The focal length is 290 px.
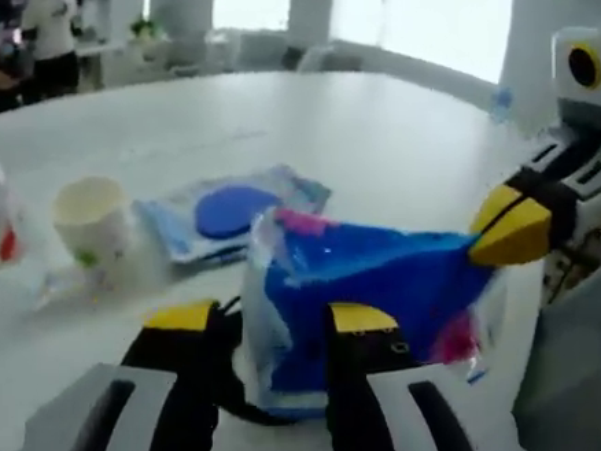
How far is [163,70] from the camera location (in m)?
2.442

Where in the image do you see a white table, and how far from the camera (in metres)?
[394,137], 0.656 metres

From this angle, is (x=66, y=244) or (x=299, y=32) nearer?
(x=66, y=244)

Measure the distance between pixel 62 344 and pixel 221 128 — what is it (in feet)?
1.613

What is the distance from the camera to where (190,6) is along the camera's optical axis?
3795mm

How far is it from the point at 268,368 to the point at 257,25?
13.144 feet

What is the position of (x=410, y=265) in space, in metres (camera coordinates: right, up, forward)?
(0.049, -0.019, 0.123)

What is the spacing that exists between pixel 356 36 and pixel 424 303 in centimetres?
290.5

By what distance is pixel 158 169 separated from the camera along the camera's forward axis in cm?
38.8

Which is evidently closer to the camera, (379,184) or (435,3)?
(379,184)

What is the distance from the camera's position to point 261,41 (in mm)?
2178

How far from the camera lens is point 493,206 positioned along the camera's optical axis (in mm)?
135

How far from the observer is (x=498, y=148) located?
31.54 inches

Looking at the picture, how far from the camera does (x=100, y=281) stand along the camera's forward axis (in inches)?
8.19

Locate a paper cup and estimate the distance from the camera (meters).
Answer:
[93, 228], 0.175 meters

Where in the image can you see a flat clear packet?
(231, 217)

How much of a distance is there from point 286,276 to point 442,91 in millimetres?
2483

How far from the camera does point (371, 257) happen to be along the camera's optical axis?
13.2 centimetres

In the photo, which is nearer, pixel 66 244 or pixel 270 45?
pixel 66 244

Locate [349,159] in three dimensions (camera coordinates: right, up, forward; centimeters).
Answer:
(8.8, 11.6, 50.8)
